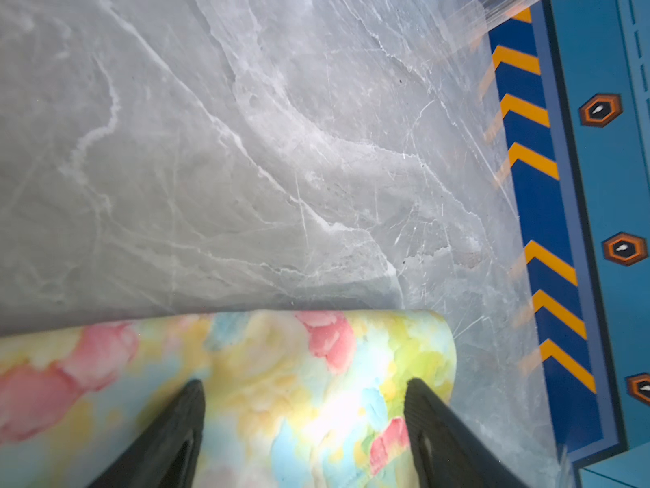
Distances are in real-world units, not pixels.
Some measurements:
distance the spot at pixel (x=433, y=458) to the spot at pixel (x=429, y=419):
1.1 centimeters
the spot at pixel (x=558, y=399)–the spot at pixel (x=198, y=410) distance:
65.6 centimeters
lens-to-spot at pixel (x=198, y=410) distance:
8.5 centimeters
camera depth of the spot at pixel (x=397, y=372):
14.4 centimeters
